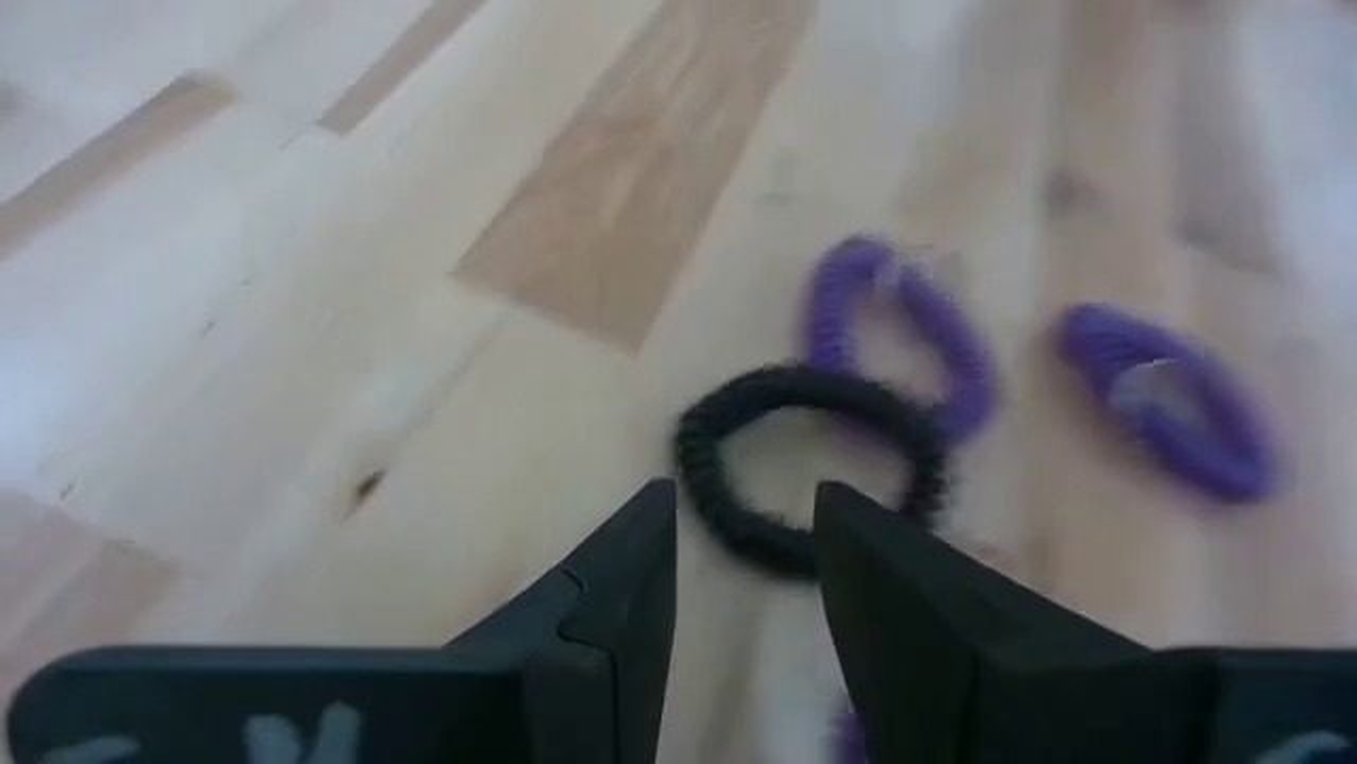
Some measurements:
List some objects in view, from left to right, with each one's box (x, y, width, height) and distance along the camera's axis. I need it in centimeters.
- black hair tie: [674, 365, 272, 214]; 13.1 cm
- purple hair tie: [806, 236, 191, 208]; 17.2 cm
- purple hair tie: [1058, 303, 218, 200]; 17.2 cm

